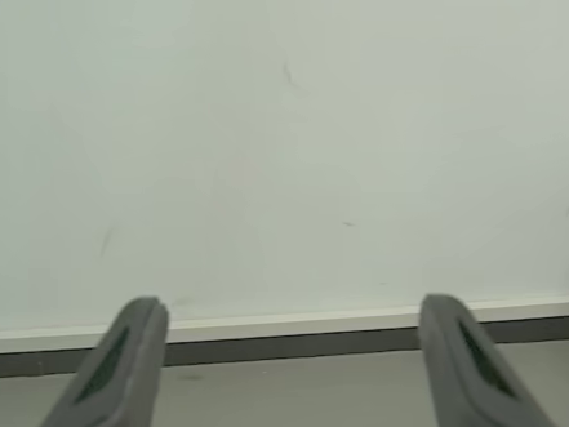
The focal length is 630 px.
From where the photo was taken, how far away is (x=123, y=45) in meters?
0.62

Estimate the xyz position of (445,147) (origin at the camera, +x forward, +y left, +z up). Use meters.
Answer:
(0.716, -0.180, 0.073)

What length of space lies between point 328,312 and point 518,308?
253 mm

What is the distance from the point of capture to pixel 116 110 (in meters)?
0.65

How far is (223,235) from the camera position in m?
0.73

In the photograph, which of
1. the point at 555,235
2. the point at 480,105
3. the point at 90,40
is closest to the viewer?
the point at 90,40

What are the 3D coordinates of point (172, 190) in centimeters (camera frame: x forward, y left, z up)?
(69.8, 12.3, 2.5)

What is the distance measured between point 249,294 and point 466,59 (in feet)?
1.19

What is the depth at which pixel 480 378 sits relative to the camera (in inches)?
3.33

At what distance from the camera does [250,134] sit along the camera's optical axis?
67.9 centimetres

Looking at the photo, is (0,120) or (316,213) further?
(316,213)

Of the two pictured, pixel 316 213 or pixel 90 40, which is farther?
pixel 316 213

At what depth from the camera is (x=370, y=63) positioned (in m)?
0.66

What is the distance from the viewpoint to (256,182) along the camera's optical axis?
0.71 meters

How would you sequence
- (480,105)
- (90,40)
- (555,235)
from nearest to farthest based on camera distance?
(90,40) < (480,105) < (555,235)

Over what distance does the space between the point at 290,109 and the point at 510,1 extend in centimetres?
24.3

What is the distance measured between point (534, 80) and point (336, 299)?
1.117 feet

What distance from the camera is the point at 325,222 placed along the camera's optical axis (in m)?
0.74

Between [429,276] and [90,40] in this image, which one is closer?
[90,40]

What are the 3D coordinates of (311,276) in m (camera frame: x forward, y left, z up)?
(0.776, -0.034, -0.078)

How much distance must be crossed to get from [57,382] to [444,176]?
1.753ft

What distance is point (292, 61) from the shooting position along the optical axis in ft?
2.13

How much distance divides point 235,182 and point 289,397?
0.908 ft
